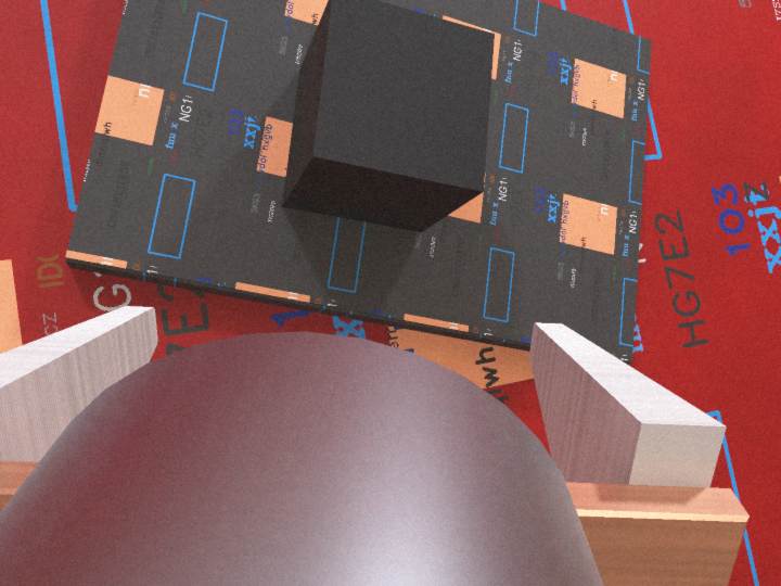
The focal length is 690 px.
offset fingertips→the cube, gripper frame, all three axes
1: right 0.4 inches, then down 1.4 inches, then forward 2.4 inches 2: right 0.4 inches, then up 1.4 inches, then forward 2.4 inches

2

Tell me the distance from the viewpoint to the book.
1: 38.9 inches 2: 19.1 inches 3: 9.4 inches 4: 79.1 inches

3

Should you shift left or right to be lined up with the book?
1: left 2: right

2

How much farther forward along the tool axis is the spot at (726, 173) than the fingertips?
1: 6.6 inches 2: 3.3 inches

1

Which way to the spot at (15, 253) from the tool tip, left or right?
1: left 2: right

1

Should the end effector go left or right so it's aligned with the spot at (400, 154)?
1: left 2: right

2

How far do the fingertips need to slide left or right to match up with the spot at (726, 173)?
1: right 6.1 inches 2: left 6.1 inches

1

